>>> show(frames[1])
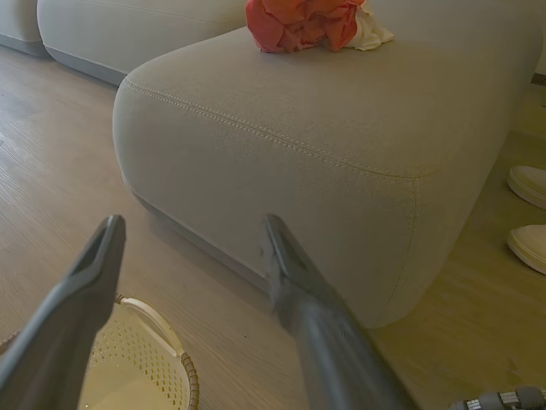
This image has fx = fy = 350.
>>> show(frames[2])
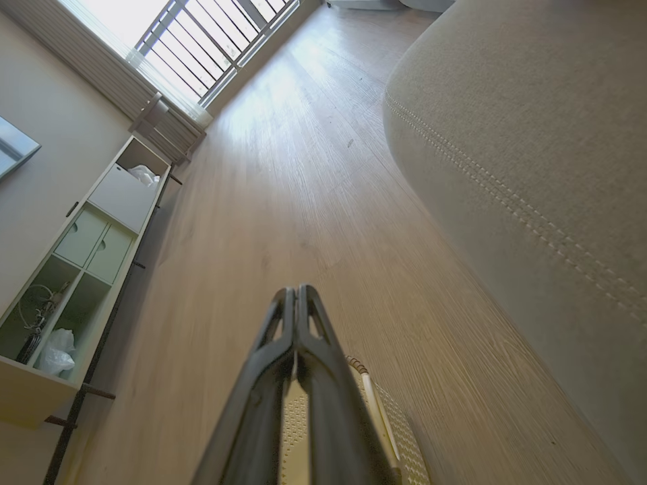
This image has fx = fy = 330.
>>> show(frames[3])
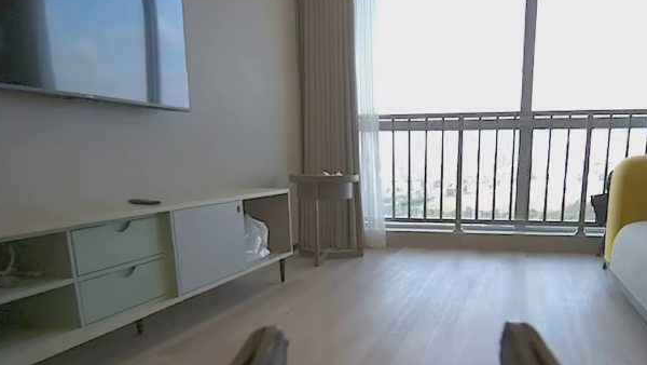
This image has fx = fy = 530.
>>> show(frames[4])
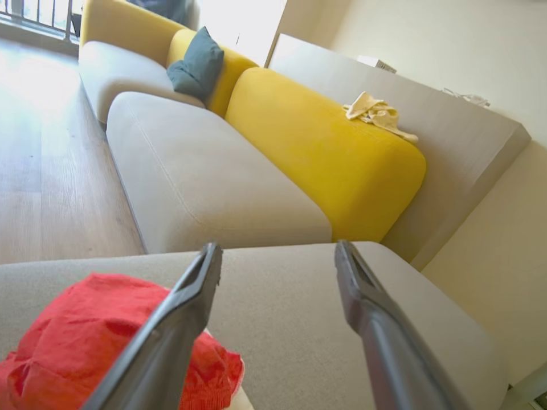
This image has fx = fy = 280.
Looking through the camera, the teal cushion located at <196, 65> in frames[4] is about 160.0cm away.
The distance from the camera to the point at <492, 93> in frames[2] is 25.9cm.
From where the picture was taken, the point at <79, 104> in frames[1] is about 119.9cm away.
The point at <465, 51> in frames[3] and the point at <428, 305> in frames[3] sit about 208.5cm from each other.
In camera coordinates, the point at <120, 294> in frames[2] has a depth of 189.0cm.
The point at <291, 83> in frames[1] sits 48.2cm from the camera.
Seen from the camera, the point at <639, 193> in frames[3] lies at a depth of 243.4cm.
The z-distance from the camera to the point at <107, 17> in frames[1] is 107.4cm.
